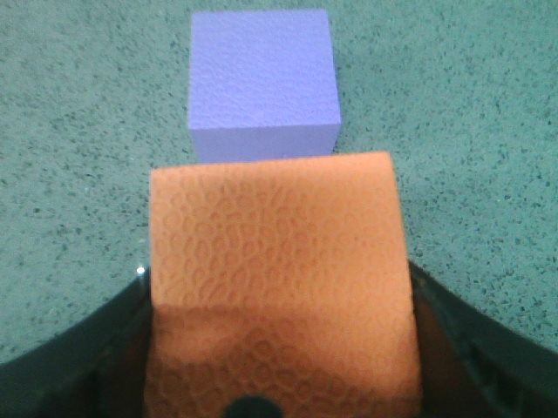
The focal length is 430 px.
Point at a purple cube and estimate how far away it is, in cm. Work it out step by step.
Location: (264, 104)
Edges: (190, 88), (335, 83)
Apparent span = √((335 − 190)² + (88 − 83)²) = 145 px
Actual span ≈ 5.8 cm
Depth = focal length × actual span / apparent span = 430 × 5.8 / 145 = 17.2 cm
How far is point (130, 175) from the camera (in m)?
0.218
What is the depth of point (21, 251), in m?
0.201
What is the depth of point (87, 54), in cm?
24.7
